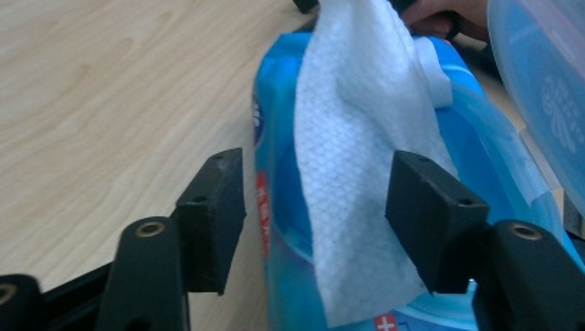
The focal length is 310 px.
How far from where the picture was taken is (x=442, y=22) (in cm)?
26.1

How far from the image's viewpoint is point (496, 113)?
0.484 feet

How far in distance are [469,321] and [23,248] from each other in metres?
0.20

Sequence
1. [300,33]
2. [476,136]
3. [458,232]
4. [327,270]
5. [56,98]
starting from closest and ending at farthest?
[458,232]
[327,270]
[476,136]
[300,33]
[56,98]

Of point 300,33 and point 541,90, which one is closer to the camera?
point 541,90

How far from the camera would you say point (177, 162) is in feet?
0.64

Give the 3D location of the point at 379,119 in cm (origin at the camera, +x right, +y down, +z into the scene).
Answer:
(3.1, -1.6, 11.2)

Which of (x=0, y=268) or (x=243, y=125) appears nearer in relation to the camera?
(x=0, y=268)

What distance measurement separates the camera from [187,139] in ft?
0.68

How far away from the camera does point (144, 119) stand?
0.21 m

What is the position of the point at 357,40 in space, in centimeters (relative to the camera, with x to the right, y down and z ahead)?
(2.6, -4.9, 12.3)

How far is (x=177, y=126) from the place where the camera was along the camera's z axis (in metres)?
0.21

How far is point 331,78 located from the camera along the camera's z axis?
0.12 metres

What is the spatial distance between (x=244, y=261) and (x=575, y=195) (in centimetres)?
14.5

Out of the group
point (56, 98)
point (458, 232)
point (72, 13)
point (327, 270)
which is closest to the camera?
point (458, 232)

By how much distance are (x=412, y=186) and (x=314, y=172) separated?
39 mm

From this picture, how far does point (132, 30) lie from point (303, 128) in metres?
0.23

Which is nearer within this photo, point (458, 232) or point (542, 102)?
point (458, 232)

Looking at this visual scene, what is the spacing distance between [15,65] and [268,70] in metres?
0.20

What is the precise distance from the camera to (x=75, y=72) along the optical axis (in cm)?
22.8

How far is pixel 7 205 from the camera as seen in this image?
16.8 cm

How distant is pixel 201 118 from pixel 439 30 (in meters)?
0.21

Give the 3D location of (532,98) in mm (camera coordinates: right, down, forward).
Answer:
(90, -25, 117)
